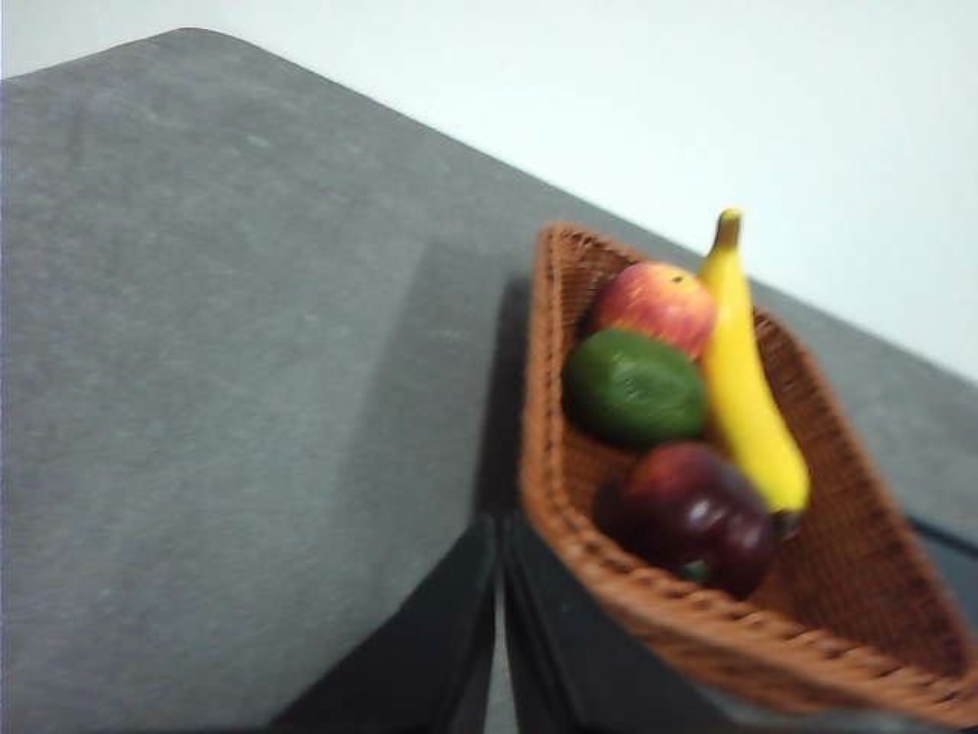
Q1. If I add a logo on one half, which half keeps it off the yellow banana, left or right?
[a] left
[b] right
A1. [a] left

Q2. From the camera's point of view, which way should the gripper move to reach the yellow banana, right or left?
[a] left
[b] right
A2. [b] right

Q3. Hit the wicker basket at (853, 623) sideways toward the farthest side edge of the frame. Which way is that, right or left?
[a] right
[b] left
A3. [b] left

